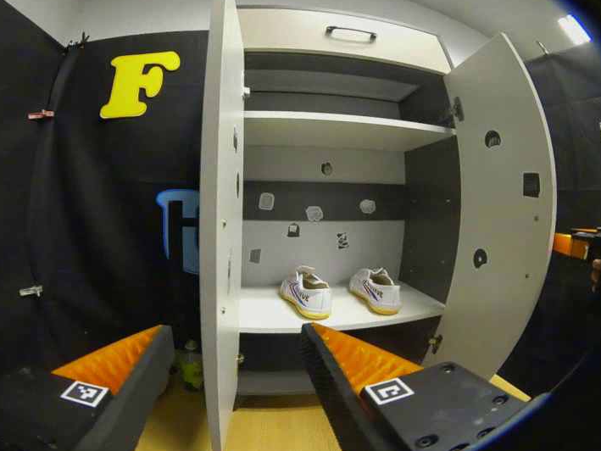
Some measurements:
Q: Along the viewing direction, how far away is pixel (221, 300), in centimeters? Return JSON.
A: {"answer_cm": 24.4}
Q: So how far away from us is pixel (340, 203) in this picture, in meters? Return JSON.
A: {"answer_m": 0.773}
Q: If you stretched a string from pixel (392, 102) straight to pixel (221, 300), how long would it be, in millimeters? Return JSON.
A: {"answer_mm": 817}
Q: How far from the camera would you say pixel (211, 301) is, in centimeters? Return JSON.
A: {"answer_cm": 21.6}
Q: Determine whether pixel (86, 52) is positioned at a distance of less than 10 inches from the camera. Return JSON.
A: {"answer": false}
